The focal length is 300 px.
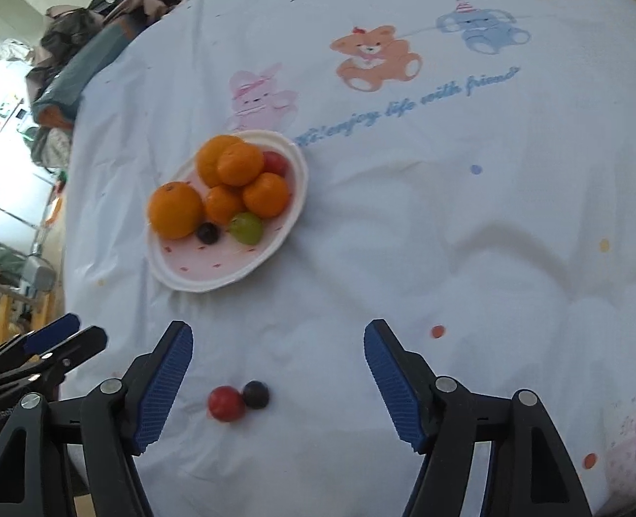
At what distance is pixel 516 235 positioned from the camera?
0.19m

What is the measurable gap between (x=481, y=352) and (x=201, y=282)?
0.784ft

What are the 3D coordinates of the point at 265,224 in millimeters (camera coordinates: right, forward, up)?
(-51, 289, 33)

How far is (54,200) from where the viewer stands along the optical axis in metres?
1.82

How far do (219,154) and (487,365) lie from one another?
294 mm

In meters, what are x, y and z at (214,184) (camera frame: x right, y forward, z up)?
(-0.106, 0.293, 0.077)

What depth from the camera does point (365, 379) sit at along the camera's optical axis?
7.89 inches

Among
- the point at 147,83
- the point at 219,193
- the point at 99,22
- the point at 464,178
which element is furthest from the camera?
the point at 99,22

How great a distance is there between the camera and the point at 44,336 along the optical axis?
6.55 inches

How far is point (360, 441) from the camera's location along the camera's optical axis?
17.5 centimetres

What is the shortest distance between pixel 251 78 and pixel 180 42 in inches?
11.66

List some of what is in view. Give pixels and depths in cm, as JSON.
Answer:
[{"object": "loose dark grape", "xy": [256, 395], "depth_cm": 21.6}, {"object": "green fruit", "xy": [247, 227], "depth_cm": 26.9}, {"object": "pink oval plate", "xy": [211, 272], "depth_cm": 28.3}, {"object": "loose red fruit", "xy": [226, 404], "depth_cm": 20.9}]

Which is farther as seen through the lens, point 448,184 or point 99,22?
point 99,22

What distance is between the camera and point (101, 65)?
0.46m

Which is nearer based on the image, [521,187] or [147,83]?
[521,187]

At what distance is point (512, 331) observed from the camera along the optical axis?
174 mm

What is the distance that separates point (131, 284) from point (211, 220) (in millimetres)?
123

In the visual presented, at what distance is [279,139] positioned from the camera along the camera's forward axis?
30.3cm
